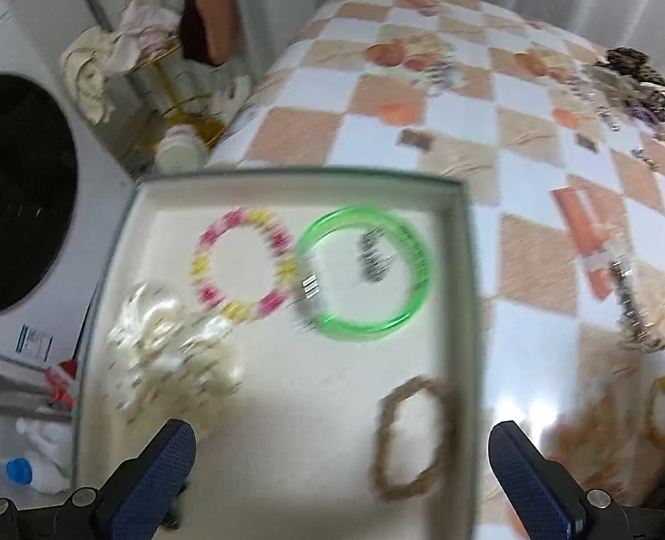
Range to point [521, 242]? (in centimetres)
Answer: About 21.5 centimetres.
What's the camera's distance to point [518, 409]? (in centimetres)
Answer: Approximately 17.0 centimetres.
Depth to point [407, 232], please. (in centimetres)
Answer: 20.4 centimetres or so.
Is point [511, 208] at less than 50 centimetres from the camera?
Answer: Yep
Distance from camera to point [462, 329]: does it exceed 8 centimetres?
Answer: Yep
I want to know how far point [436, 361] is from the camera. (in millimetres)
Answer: Roughly 181 millimetres.
